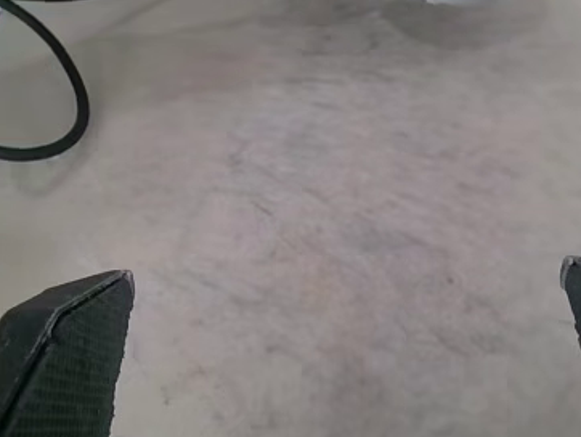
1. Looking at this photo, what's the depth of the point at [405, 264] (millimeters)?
243 mm
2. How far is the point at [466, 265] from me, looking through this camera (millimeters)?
241 mm
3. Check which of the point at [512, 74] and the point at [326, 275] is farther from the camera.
The point at [512, 74]
